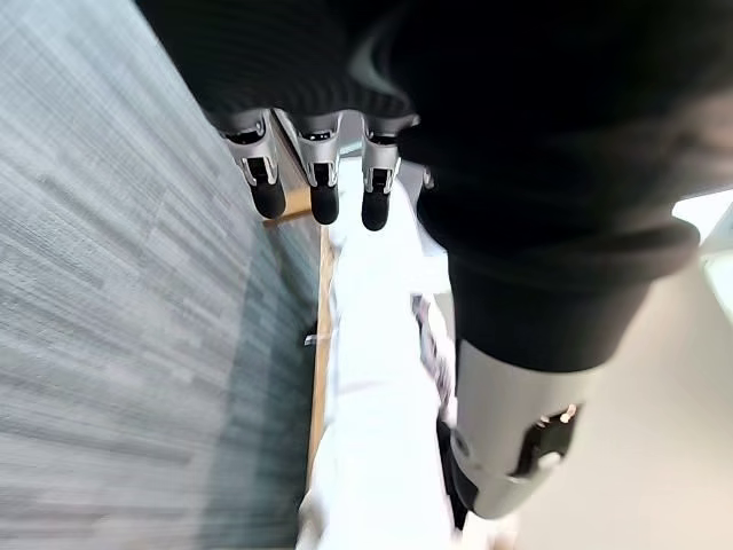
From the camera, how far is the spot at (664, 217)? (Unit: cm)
6.3 centimeters.
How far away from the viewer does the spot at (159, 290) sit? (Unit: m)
0.830 meters.
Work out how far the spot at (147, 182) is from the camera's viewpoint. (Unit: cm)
85.0 centimeters.
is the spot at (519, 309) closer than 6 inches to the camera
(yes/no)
Yes.
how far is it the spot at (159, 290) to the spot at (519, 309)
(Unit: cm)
91.7 centimeters.
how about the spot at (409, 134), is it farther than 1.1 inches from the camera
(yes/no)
Yes.
